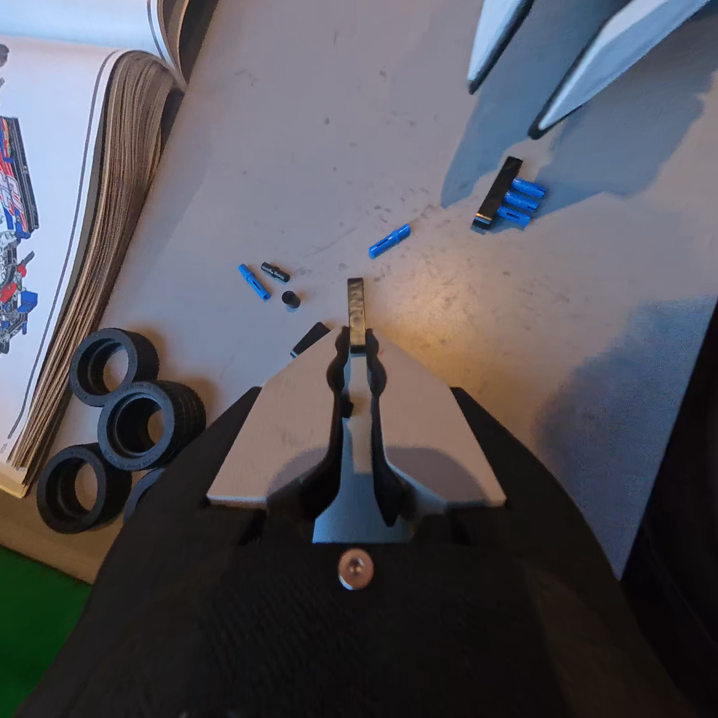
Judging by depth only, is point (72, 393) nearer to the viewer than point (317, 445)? No.
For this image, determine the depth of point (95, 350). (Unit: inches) 6.6 inches.
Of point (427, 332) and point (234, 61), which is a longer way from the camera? Point (234, 61).
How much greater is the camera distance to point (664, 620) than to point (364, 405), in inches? 1.5 inches.
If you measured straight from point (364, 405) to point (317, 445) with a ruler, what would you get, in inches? 3.0 inches.
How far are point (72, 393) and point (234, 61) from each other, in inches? 9.1 inches.
